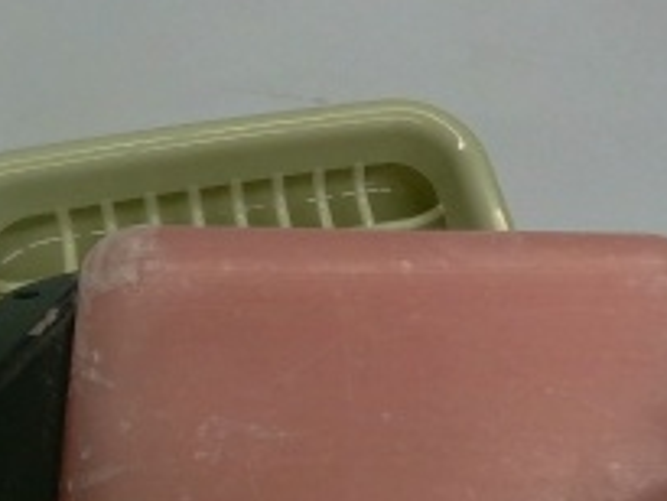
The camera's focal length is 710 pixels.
> Not the pixel distance, the real one: how far is the spot at pixel x=95, y=14 from the spot at pixel x=242, y=34, in cm? A rough figure will do.
Around 4 cm.
> What's the z-distance of the spot at pixel x=95, y=14 from the camera, in cm? A rough figure will do.
Around 20 cm.
> How far off is the spot at pixel x=424, y=164 from whoever took this picture, in cm? A rough figure will do.
Around 16 cm.
